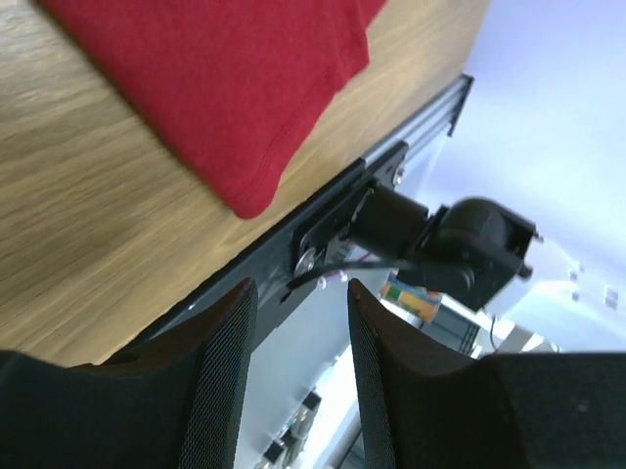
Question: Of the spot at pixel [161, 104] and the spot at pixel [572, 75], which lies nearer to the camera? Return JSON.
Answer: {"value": "spot at pixel [161, 104]"}

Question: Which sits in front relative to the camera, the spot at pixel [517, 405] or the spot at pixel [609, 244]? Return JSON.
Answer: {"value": "spot at pixel [517, 405]"}

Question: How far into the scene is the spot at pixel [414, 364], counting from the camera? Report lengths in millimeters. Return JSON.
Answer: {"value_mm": 67}

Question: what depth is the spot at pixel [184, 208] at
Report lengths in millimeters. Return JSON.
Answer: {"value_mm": 169}

